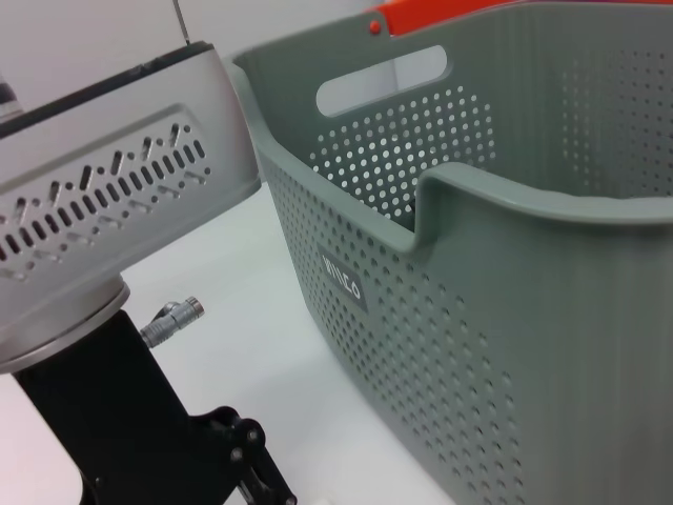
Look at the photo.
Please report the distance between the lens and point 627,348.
Maybe 6.7 inches.

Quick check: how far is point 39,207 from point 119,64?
roughly 23.7 inches

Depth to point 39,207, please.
Looks like 7.1 inches.

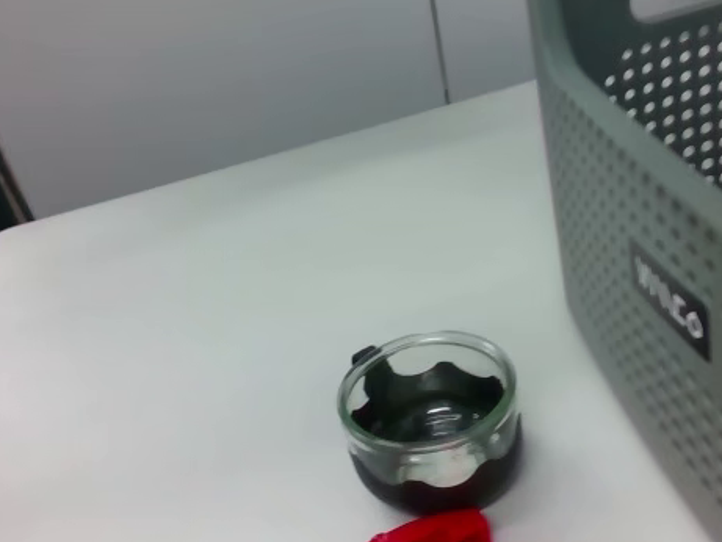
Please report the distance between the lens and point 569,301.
Maybe 18.5 inches.

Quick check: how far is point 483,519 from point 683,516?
roughly 3.1 inches

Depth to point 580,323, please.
Looks like 18.0 inches.

